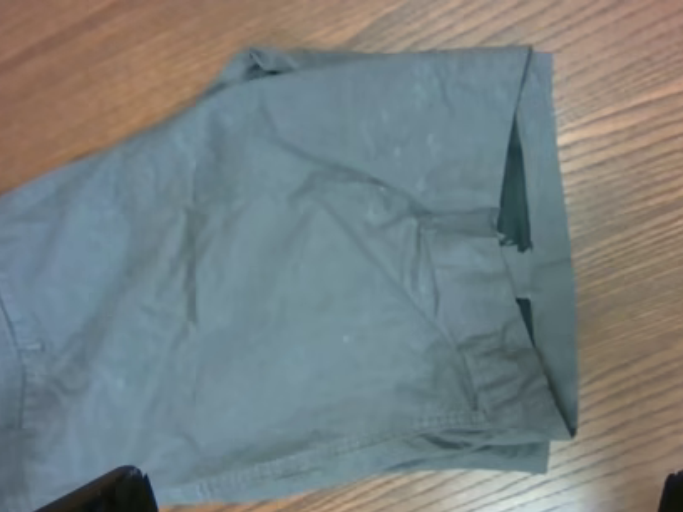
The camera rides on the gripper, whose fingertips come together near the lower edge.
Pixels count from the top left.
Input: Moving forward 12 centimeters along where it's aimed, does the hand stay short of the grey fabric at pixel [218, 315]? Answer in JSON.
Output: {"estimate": true}
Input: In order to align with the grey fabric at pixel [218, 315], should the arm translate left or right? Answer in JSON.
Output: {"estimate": "left"}
